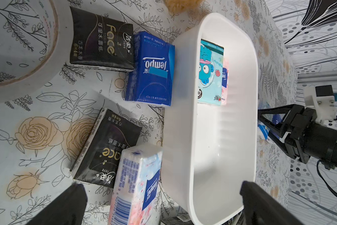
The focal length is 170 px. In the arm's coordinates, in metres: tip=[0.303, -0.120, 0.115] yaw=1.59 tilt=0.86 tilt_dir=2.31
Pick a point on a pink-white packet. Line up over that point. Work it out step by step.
Pink-white packet: pixel (137, 190)
Where the gripper would land: (101, 156)
Error right in the image ≈ 0.024 m
Error up in the image ≈ -0.027 m
Image right, in the arm's axes = (cos(yaw), sin(yaw)) = (cos(1.59), sin(1.59)) = (-0.019, 1.000)
Image up, in the arm's axes = (-sin(yaw), cos(yaw)) = (-1.000, -0.019)
Move = error right * image right + error up * image up = 0.024 * (-0.019, 1.000) + (-0.027) * (-1.000, -0.019) = (0.027, 0.025) m
Target = tip + move = (0.303, -0.120) + (0.027, 0.025) = (0.330, -0.095) m
Length of the move = sqrt(0.027^2 + 0.025^2) = 0.037 m
Already lined up (within 0.02 m)? 0.037 >= 0.02, so no
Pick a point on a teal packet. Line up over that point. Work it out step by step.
Teal packet: pixel (210, 73)
Where the gripper would land: (101, 156)
Error right in the image ≈ 0.117 m
Error up in the image ≈ 0.081 m
Image right, in the arm's axes = (cos(yaw), sin(yaw)) = (cos(1.59), sin(1.59)) = (-0.019, 1.000)
Image up, in the arm's axes = (-sin(yaw), cos(yaw)) = (-1.000, -0.019)
Move = error right * image right + error up * image up = 0.117 * (-0.019, 1.000) + 0.081 * (-1.000, -0.019) = (-0.083, 0.115) m
Target = tip + move = (0.303, -0.120) + (-0.083, 0.115) = (0.220, -0.005) m
Length of the move = sqrt((-0.083)^2 + 0.115^2) = 0.142 m
Already lined up (within 0.02 m)? 0.142 >= 0.02, so no
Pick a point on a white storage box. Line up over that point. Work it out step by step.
White storage box: pixel (179, 125)
Where the gripper would land: (101, 156)
Error right in the image ≈ 0.084 m
Error up in the image ≈ 0.022 m
Image right, in the arm's axes = (cos(yaw), sin(yaw)) = (cos(1.59), sin(1.59)) = (-0.019, 1.000)
Image up, in the arm's axes = (-sin(yaw), cos(yaw)) = (-1.000, -0.019)
Move = error right * image right + error up * image up = 0.084 * (-0.019, 1.000) + 0.022 * (-1.000, -0.019) = (-0.024, 0.084) m
Target = tip + move = (0.303, -0.120) + (-0.024, 0.084) = (0.279, -0.036) m
Length of the move = sqrt((-0.024)^2 + 0.084^2) = 0.087 m
Already lined up (within 0.02 m)? 0.087 >= 0.02, so no
